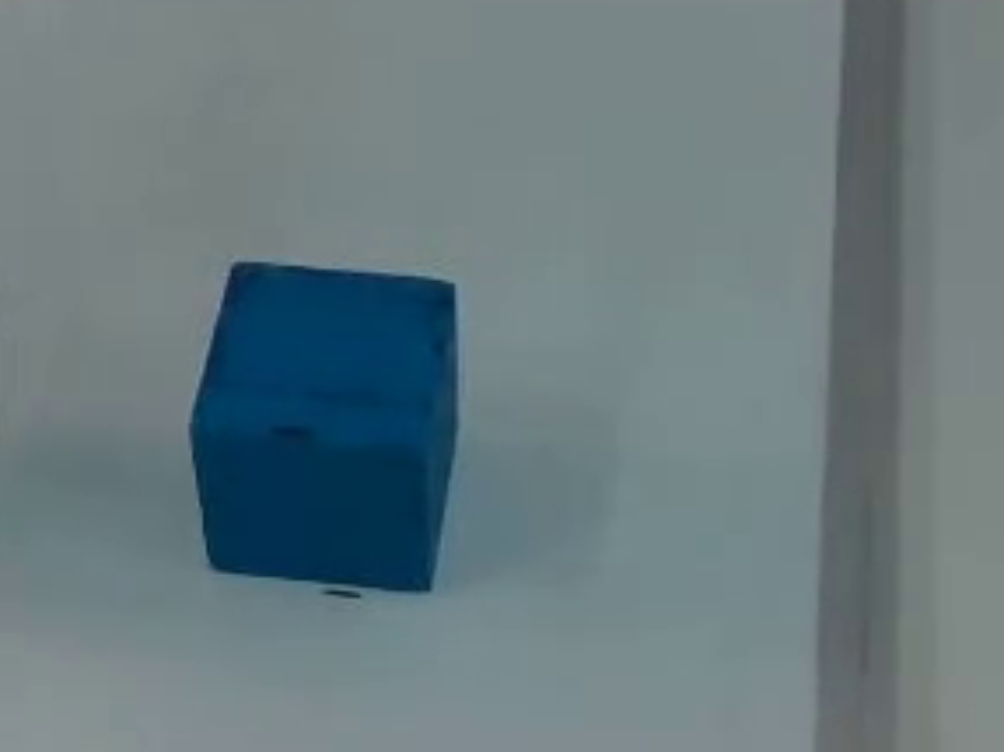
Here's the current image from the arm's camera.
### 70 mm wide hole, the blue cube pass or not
yes

